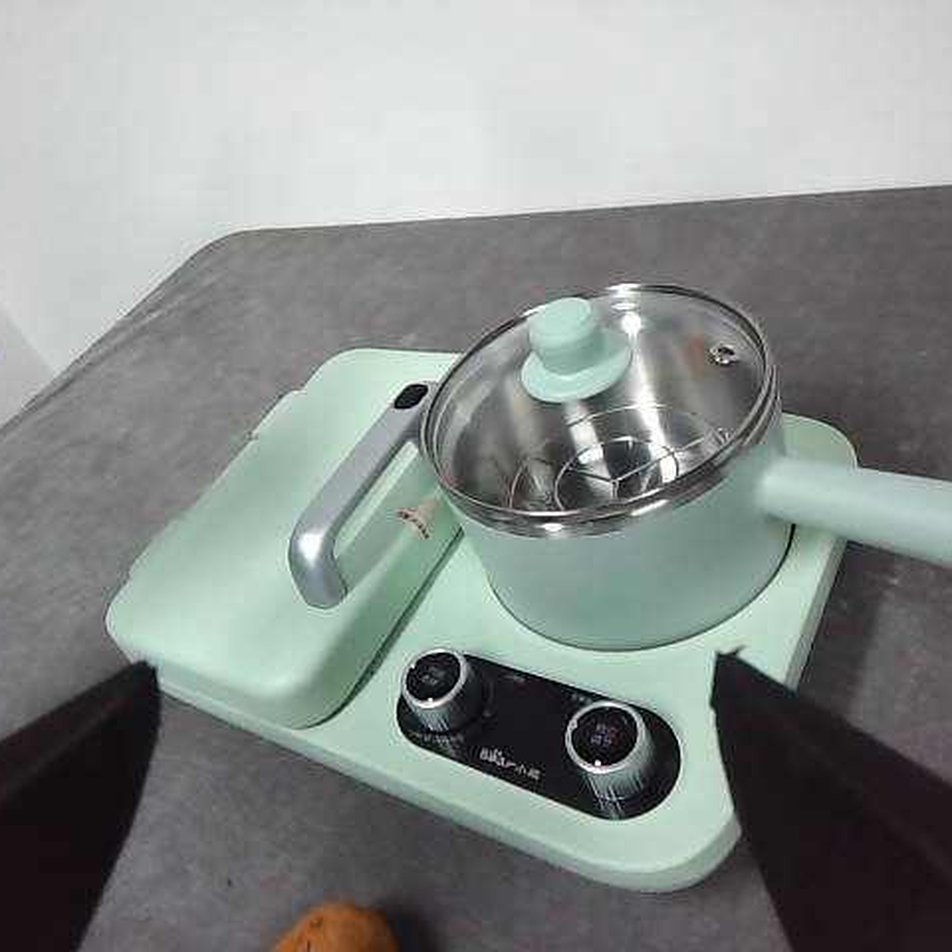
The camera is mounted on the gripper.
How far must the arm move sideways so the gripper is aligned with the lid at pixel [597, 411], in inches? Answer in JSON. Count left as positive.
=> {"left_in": -2.8}
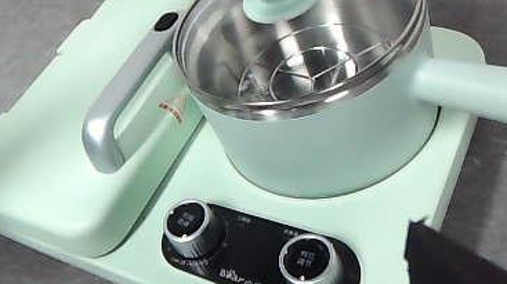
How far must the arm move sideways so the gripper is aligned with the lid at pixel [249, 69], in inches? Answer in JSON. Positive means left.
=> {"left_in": -1.5}
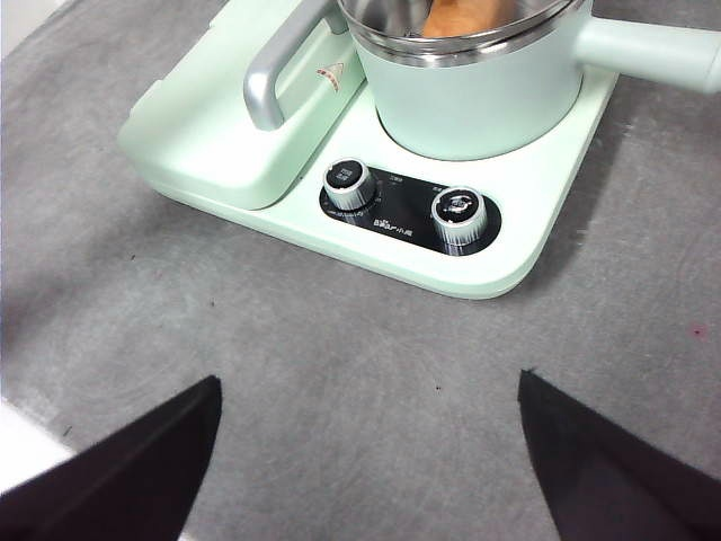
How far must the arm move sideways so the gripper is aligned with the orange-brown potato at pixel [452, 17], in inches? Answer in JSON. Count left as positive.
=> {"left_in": -2.0}
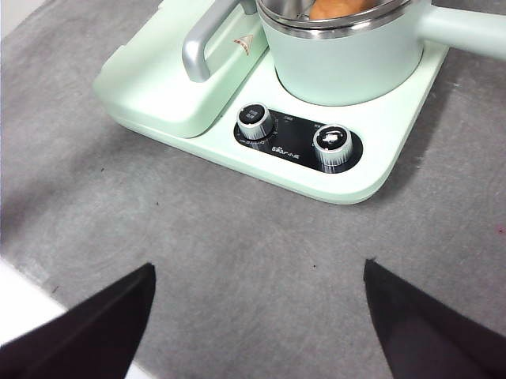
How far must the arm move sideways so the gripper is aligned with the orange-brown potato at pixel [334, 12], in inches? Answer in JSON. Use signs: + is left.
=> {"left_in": -2.5}
